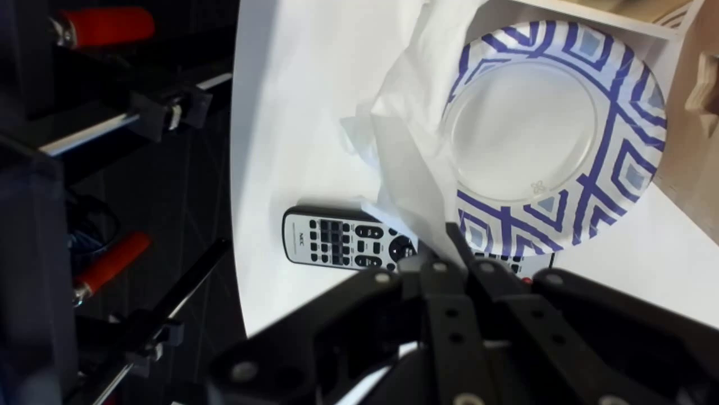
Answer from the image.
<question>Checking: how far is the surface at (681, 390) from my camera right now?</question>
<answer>9.2 centimeters.</answer>
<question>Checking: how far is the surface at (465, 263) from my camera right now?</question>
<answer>13.3 centimeters.</answer>
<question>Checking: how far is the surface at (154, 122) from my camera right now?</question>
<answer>20.9 centimeters.</answer>
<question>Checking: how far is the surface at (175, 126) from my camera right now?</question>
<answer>22.7 centimeters.</answer>
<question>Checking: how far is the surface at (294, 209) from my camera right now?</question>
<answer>32.7 centimeters.</answer>
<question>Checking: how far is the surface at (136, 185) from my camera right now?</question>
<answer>128.3 centimeters.</answer>
